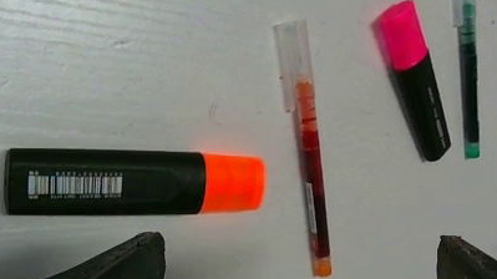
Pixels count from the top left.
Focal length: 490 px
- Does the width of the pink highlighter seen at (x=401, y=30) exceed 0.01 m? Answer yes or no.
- Yes
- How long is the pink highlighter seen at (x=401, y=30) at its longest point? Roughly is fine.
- 0.10 m
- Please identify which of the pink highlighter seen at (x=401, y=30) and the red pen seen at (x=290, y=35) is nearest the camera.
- The red pen
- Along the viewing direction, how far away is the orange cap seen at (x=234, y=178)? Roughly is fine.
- 0.22 m
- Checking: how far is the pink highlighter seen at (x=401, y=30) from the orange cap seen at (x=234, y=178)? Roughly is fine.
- 0.14 m
